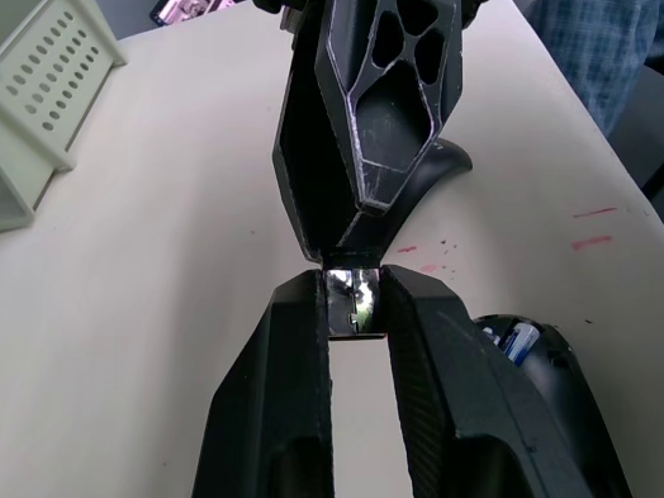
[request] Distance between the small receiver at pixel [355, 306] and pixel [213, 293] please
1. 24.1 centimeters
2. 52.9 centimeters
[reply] 1
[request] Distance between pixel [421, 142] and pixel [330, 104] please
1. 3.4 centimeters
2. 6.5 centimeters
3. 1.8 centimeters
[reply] 3
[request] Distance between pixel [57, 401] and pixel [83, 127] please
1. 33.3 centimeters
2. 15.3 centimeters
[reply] 1
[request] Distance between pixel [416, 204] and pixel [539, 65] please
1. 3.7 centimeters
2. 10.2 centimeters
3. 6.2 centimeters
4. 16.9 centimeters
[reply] 4
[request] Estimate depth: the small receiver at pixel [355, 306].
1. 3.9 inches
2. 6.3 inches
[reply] 1
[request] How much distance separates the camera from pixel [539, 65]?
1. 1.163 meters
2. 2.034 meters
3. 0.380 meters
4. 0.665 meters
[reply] 3
